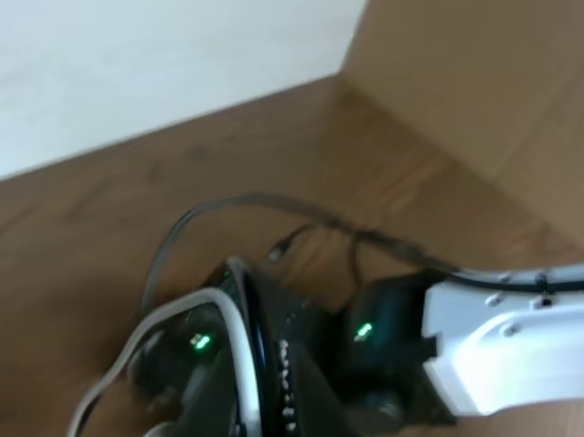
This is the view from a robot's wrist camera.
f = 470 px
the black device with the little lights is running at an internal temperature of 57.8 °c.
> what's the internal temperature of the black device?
57.8 °c
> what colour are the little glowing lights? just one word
green
> What depth does the camera see the white wall near (17,45) at? Report lengths in millimetres.
500 millimetres.
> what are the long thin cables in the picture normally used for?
they're normally used to carry power or data between devices.
> Report the point-to-point distance between the white wall near (17,45) and point (386,295). Report lengths in millimetres.
488 millimetres.
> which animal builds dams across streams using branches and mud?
a beaver
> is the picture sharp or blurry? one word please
blurry
